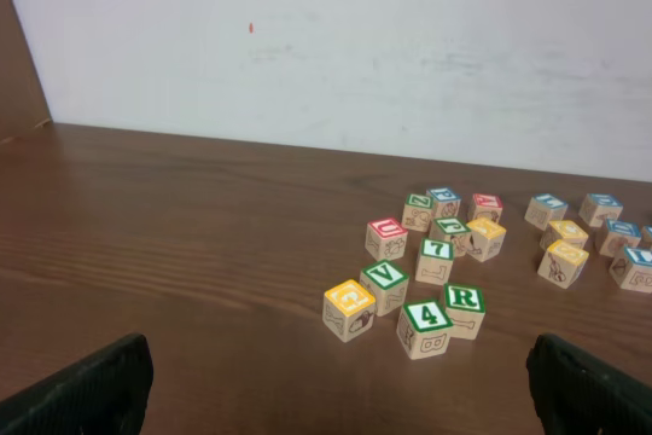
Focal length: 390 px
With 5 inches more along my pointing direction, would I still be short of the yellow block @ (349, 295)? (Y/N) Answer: Y
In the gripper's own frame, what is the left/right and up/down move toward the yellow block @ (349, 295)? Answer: right by 0.4 inches; down by 4.5 inches
